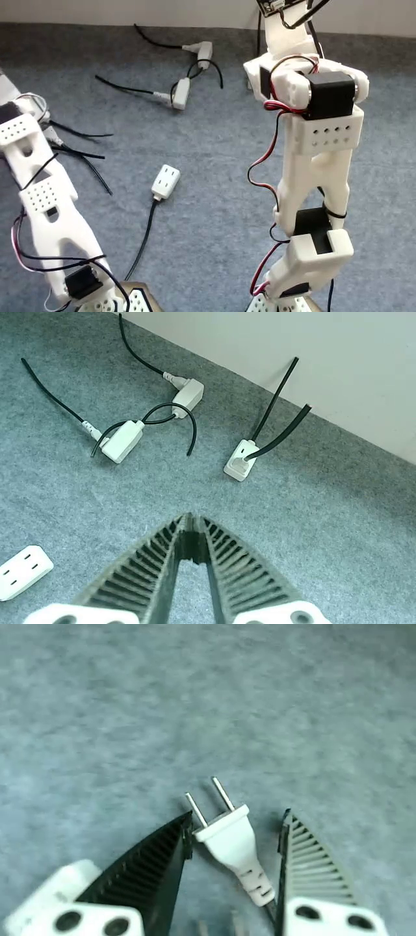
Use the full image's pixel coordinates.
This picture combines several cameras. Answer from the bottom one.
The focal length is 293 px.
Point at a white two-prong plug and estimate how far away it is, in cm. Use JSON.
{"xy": [229, 842], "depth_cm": 11.6}
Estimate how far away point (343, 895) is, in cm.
8.1
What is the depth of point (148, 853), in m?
0.101
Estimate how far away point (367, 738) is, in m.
0.138
